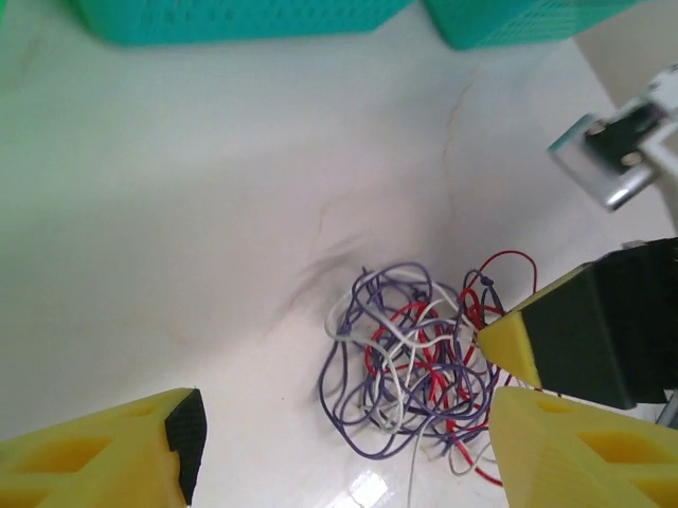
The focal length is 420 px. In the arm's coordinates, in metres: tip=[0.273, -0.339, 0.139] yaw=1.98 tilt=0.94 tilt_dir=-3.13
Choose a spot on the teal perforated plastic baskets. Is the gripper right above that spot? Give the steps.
Teal perforated plastic baskets: at (244, 18)
Where the gripper would land: (227, 417)
Gap right in the image ≈ -0.019 m (as if seen from straight overhead; perspective puts the point's pixel right of the landing spot)
Gap up in the image ≈ 0.199 m
Image right, in the arm's axes = (cos(yaw), sin(yaw)) = (cos(1.98), sin(1.98)) = (-0.398, 0.917)
Image up, in the arm's axes = (-sin(yaw), cos(yaw)) = (-0.917, -0.398)
Move = gap right × image right + gap up × image up = -0.019 × (-0.398, 0.917) + 0.199 × (-0.917, -0.398) = (-0.175, -0.097) m
Target = tip + move = (0.273, -0.339) + (-0.175, -0.097) = (0.098, -0.436) m
Length of the move = √((-0.175)² + (-0.097)²) = 0.200 m
Lined up (within 0.02 m)? 0.200 ≥ 0.02, so no
